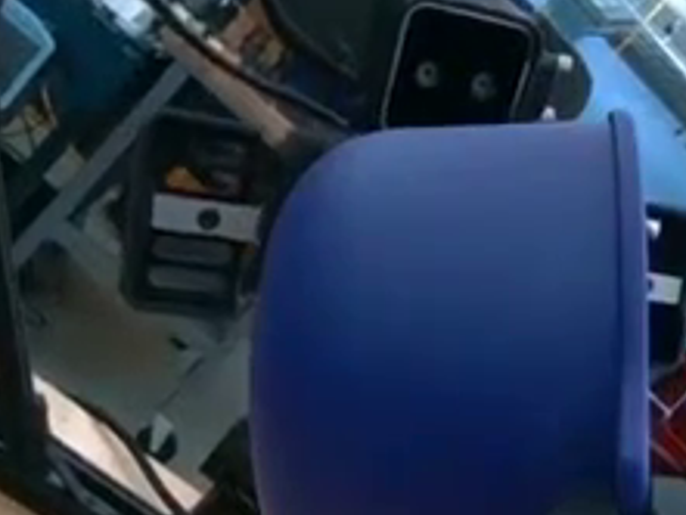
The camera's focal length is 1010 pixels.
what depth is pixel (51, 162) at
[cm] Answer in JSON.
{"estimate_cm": 277.6}

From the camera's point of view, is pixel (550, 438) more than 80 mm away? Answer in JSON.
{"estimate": true}

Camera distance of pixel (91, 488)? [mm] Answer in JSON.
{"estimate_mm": 740}

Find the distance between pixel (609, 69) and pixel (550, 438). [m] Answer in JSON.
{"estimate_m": 5.137}

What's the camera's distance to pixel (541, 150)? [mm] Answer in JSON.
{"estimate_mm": 114}

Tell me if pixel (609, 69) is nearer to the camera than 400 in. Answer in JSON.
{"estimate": true}

